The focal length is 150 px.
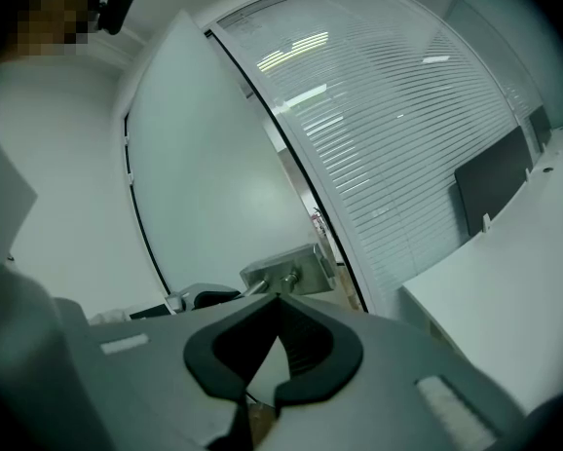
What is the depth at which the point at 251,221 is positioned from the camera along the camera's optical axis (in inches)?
18.94

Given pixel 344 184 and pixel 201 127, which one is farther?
pixel 201 127

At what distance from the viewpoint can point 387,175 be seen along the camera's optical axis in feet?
1.195

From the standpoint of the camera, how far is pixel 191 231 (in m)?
0.549

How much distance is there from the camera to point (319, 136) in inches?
15.31

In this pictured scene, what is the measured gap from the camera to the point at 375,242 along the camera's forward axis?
1.303 feet

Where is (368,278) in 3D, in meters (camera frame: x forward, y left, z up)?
(0.389, -0.259, -0.157)

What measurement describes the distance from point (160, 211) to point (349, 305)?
89.2 cm

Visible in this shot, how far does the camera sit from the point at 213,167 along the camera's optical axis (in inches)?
19.17

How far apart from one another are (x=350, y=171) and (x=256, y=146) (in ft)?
0.993

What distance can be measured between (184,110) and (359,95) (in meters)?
0.714

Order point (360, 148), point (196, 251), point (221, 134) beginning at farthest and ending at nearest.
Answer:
point (196, 251)
point (221, 134)
point (360, 148)

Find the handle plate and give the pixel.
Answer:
(291, 266)

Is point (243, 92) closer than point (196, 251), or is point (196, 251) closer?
point (243, 92)

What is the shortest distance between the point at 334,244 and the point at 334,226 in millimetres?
59

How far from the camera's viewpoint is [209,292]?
23.6 cm

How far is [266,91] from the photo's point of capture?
1.250 feet

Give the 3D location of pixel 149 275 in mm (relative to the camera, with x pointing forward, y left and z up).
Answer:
(630, 732, -281)
